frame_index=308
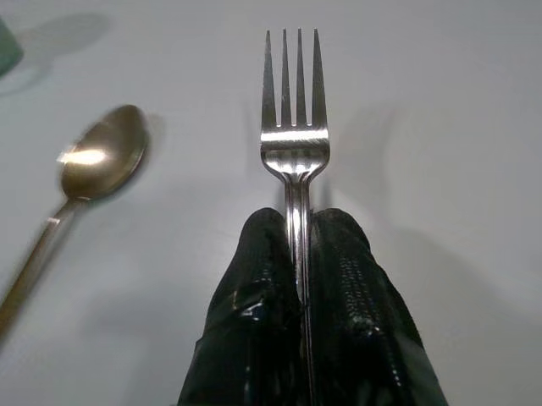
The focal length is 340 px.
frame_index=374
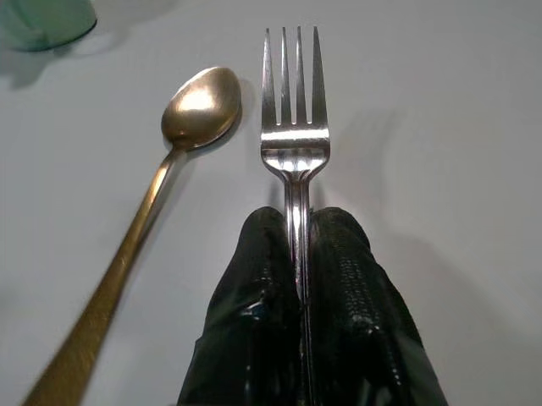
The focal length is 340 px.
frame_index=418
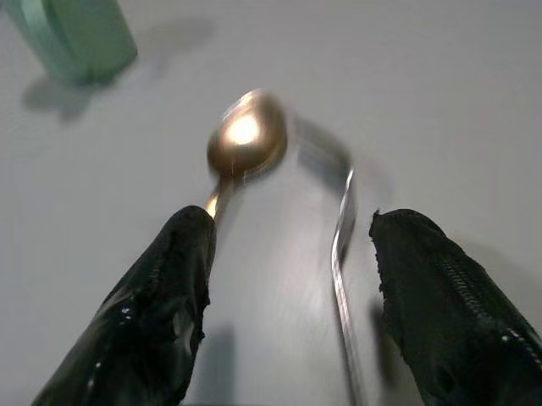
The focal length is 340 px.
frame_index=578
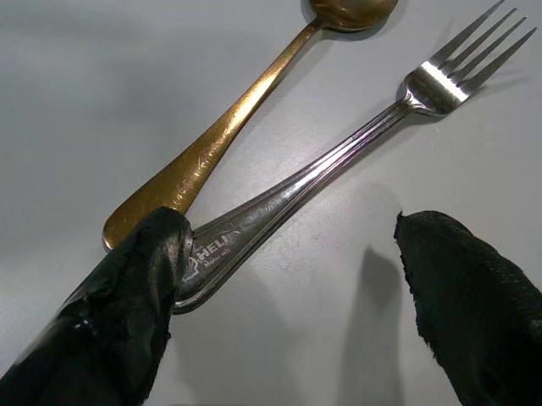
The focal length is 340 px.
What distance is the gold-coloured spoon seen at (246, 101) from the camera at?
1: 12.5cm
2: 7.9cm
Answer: 1
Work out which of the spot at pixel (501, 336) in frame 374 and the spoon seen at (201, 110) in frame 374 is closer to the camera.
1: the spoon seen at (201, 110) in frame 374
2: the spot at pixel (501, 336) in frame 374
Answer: 2
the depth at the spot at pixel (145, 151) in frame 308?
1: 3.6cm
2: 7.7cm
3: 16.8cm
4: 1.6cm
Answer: 3
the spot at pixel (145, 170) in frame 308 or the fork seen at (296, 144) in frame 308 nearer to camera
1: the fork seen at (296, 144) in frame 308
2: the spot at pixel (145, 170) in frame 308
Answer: 1
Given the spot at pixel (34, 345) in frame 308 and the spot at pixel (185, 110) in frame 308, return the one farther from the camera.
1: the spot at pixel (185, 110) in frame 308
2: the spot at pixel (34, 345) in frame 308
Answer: 1
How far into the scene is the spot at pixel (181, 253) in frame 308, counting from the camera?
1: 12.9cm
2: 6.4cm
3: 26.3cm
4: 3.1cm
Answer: 1
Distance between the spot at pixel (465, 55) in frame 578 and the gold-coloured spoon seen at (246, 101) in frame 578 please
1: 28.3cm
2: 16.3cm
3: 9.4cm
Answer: 3
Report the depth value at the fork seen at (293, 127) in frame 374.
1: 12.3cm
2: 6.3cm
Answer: 1
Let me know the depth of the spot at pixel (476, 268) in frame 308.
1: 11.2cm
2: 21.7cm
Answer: 1
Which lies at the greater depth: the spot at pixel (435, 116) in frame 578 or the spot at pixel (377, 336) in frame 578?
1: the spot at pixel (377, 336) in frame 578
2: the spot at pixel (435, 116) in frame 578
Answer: 2
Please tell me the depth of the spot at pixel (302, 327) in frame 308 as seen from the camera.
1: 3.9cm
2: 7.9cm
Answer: 2
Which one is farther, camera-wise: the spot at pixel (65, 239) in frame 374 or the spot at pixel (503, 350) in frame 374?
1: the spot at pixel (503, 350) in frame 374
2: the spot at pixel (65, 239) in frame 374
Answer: 2
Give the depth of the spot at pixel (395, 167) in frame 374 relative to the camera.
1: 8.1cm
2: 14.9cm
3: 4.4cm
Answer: 2
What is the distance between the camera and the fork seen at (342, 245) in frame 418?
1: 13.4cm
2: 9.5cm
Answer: 1
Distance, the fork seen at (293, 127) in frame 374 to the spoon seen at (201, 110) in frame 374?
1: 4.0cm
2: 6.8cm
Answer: 2
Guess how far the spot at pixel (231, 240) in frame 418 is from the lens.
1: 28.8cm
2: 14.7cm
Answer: 2
